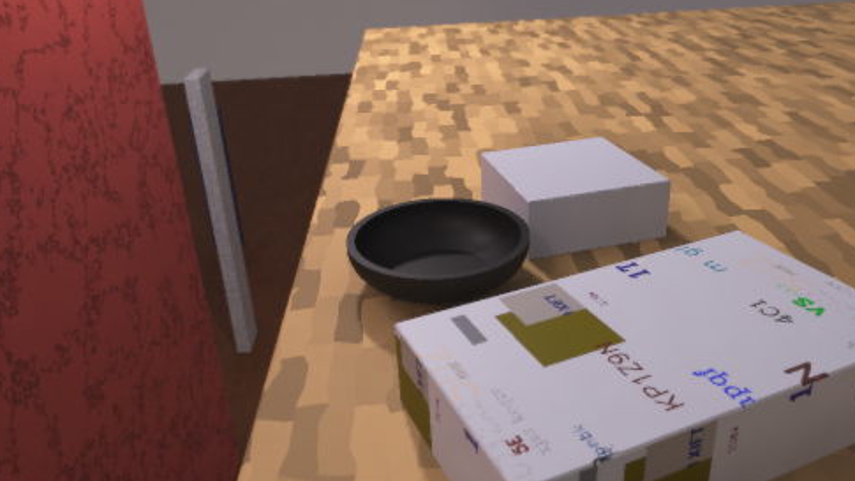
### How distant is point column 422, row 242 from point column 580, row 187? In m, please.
0.10

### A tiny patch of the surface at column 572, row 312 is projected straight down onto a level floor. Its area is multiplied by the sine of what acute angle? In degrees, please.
90

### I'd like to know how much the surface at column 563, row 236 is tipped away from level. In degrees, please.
90

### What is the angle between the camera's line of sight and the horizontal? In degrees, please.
26

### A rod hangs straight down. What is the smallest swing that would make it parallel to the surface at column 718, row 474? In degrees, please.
0

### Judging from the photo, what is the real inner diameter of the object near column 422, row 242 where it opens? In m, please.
0.09

